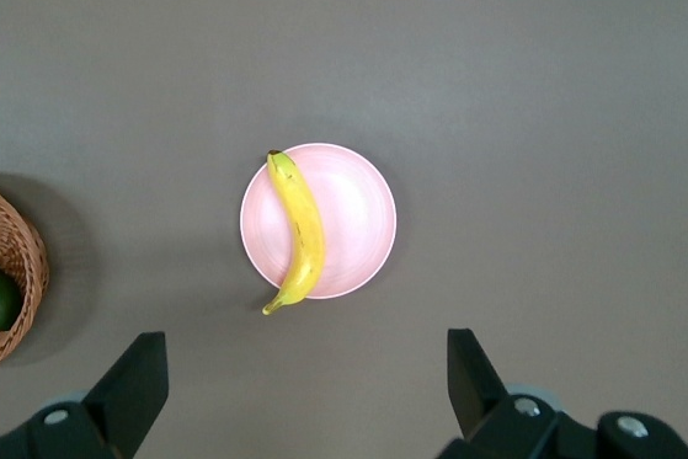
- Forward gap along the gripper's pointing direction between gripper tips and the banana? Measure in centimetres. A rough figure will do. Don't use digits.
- forty-two centimetres
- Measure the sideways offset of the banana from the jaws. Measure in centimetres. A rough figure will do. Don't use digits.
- left by three centimetres
